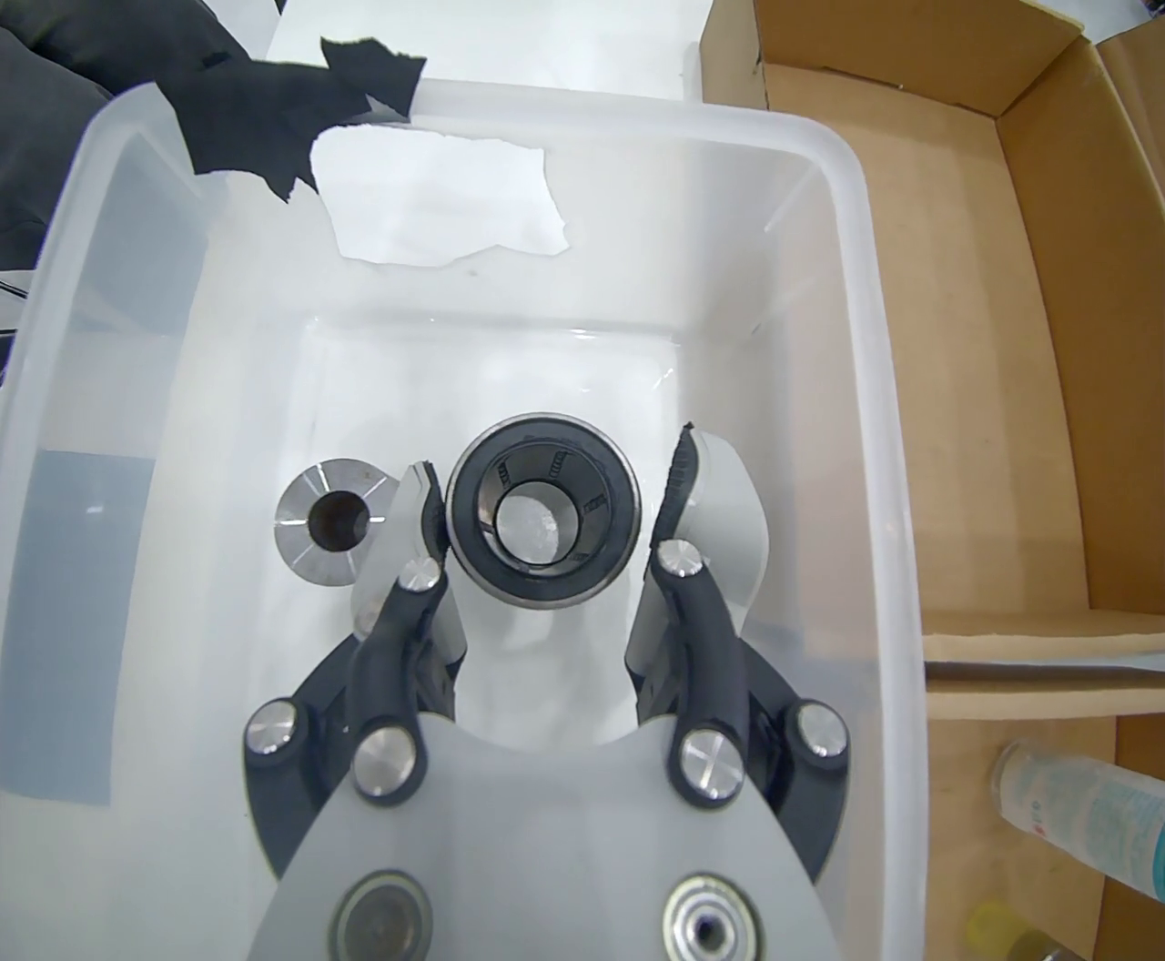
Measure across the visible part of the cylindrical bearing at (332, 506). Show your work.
Physical size ≈ 3.7 cm
Endpoints: (300, 575), (355, 460)
Apparent size = √((355 − 300)² + (575 − 460)²) = 127 px
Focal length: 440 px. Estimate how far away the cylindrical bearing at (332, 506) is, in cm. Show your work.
Depth = focal length × physical size ÷ apparent size = 440 × 3.7 ÷ 127 = 12.8 cm
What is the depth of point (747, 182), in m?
0.121
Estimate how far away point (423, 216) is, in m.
0.139
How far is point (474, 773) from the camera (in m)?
0.057
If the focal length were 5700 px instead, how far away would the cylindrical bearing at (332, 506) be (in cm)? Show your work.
Depth = focal length × physical size ÷ apparent size = 5700 × 3.7 ÷ 127 = 166.1 cm
